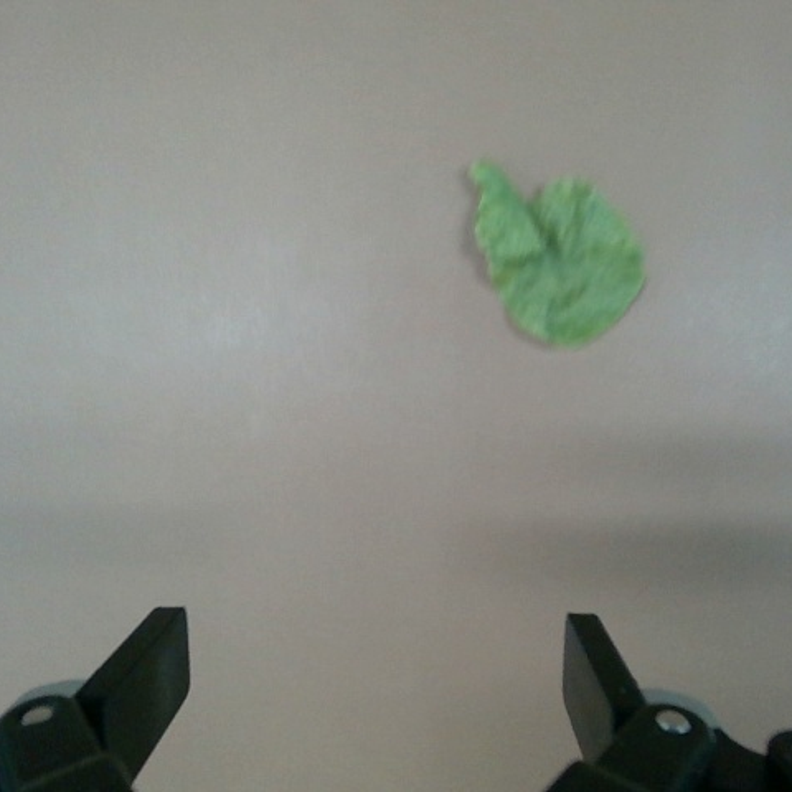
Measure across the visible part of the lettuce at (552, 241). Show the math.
Physical size ≈ 10.1 cm
Endpoints: (487, 275), (613, 211)
Size in the image = √((613 − 487)² + (275 − 211)²) = 141 px
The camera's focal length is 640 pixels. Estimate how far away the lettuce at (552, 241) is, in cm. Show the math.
Distance from the camera = focal length × physical size ÷ size in the image = 640 × 10.1 ÷ 141 = 45.8 cm
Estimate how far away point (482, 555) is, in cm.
47.7
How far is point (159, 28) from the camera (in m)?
0.468
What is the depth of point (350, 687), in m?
0.488
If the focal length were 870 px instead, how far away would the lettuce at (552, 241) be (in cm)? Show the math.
Distance from the camera = focal length × physical size ÷ size in the image = 870 × 10.1 ÷ 141 = 62.3 cm
